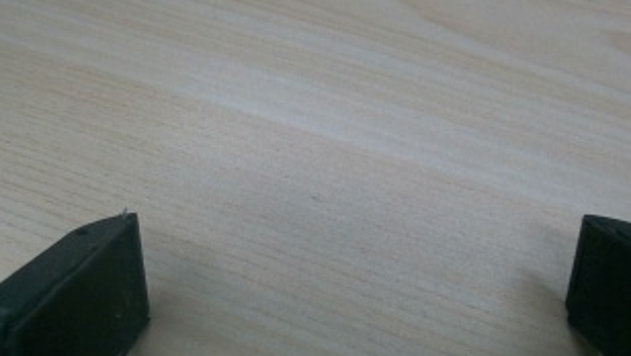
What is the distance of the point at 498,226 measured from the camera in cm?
10.5

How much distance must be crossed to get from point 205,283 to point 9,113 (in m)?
0.077

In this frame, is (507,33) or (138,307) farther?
(507,33)

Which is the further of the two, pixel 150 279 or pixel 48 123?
pixel 48 123

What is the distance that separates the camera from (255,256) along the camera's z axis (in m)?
0.102

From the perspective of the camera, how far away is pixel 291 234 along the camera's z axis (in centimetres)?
10.4

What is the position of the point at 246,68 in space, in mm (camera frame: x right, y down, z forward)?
(-20, -32, 131)

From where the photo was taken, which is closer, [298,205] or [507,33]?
[298,205]

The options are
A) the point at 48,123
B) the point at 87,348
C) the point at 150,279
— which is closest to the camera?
the point at 87,348

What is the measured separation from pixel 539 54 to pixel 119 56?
0.124m

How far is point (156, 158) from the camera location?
0.378ft

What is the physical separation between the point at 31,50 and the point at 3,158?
0.128 ft

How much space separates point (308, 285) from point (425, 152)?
0.046 meters

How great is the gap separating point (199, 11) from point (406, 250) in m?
0.099

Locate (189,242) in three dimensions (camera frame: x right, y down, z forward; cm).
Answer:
(-2.9, 1.5, 10.3)

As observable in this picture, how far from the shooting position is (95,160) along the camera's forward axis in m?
0.115

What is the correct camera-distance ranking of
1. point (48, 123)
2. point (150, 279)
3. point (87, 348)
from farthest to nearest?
point (48, 123)
point (150, 279)
point (87, 348)

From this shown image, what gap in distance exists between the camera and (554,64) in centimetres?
13.1

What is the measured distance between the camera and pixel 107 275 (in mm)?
69

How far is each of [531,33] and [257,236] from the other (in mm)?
104

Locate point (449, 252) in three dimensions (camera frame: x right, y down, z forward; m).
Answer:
(0.031, 0.017, 0.102)

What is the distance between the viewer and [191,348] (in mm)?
91

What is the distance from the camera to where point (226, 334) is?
0.093 meters
